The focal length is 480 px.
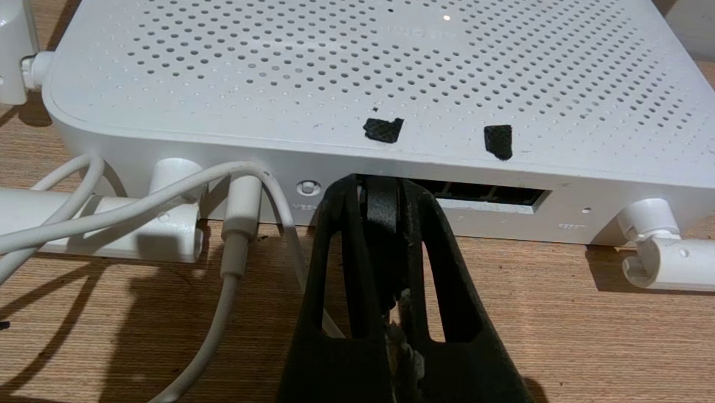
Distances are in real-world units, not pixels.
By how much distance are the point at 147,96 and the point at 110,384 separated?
0.071 m

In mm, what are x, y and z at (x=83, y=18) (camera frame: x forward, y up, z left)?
(132, 51, 77)

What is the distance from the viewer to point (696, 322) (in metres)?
0.153

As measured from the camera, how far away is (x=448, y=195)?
14.1cm

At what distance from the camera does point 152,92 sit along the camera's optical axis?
120 millimetres

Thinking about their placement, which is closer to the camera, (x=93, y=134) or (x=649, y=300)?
(x=93, y=134)

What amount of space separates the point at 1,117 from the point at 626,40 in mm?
210

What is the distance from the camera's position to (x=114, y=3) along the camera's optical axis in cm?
13.7

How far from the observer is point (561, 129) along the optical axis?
0.453 feet

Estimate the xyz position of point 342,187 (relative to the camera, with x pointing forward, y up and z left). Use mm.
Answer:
(122, 3, 4)

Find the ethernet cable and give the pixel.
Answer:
(379, 213)

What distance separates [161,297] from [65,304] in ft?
0.079

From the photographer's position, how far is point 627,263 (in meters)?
0.140

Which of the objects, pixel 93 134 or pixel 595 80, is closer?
pixel 93 134

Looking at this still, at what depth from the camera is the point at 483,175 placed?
128mm

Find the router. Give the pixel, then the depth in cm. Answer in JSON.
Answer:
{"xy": [381, 48], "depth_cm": 14.4}

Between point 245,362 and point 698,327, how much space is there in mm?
140

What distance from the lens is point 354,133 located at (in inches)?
4.87
